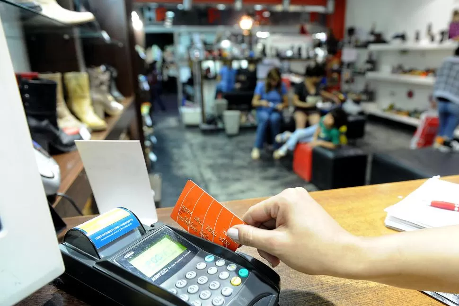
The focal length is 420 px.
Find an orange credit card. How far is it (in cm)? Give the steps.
Pixel: (204, 215)
Edges: (179, 196), (238, 244)
Size in the image = √((238 - 179)² + (244 - 196)²) = 76 px
Physical size ≈ 7.1 cm
Depth = focal length · physical size / size in the image = 420 · 7.1 / 76 = 39.2 cm
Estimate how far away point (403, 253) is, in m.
0.331
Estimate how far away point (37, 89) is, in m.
0.612
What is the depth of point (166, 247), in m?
0.376
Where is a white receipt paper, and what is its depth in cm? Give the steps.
Pixel: (119, 176)
Edges: (91, 140), (154, 222)
Size in the image = √((154 - 91)² + (222 - 140)²) = 103 px
Physical size ≈ 10.2 cm
Depth = focal length · physical size / size in the image = 420 · 10.2 / 103 = 41.6 cm
